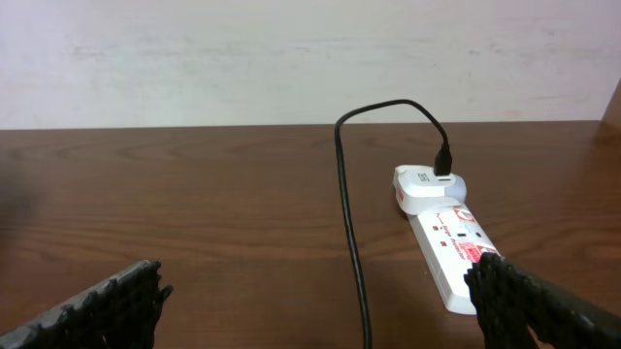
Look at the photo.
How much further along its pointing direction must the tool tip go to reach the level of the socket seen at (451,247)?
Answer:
I'd say 16.8 centimetres.
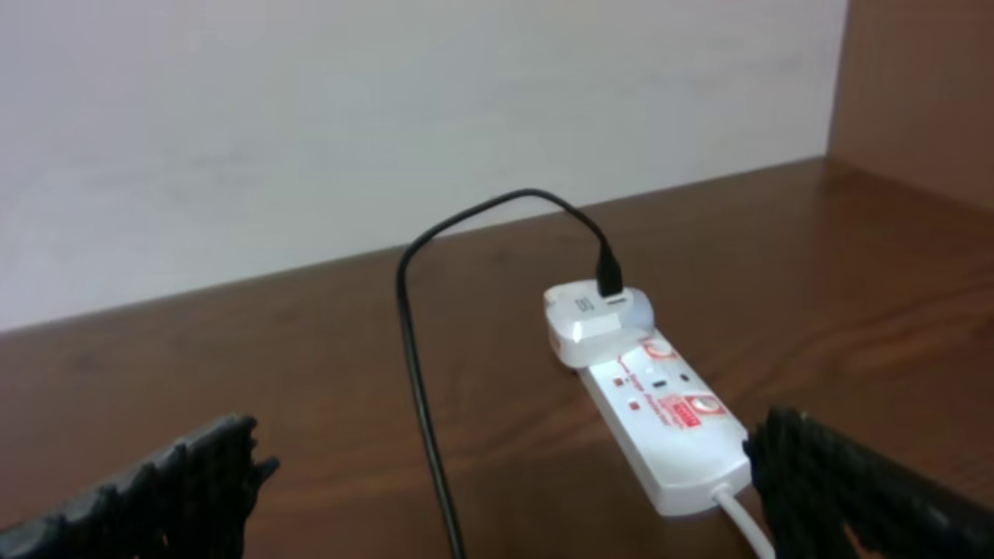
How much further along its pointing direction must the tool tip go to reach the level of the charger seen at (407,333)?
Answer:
I'd say 31.2 centimetres.
